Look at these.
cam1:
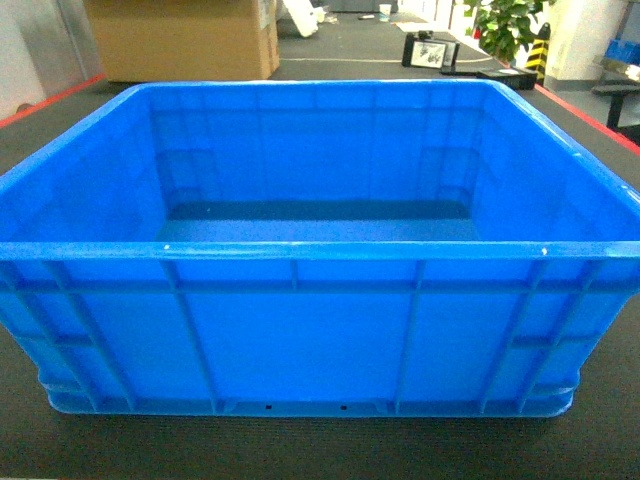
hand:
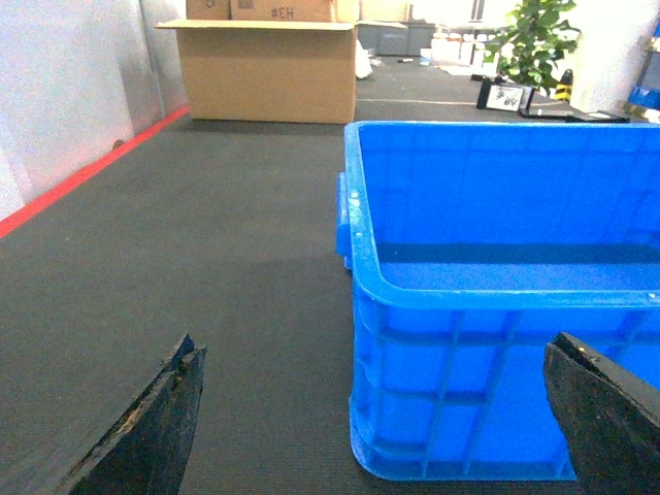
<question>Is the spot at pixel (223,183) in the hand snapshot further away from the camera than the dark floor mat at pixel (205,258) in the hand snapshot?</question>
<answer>Yes</answer>
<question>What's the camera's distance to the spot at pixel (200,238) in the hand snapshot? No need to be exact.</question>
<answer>Roughly 0.59 m</answer>
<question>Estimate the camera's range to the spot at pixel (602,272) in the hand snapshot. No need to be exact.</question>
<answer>Roughly 0.50 m</answer>
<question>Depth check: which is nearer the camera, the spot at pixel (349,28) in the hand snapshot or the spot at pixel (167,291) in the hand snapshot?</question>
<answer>The spot at pixel (167,291) in the hand snapshot</answer>
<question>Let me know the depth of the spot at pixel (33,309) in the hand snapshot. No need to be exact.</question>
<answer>Roughly 0.45 m</answer>
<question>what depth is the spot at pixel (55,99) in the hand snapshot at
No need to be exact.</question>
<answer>Roughly 0.75 m</answer>
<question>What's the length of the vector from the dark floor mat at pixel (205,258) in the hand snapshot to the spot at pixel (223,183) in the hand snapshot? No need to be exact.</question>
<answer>Roughly 0.27 m</answer>
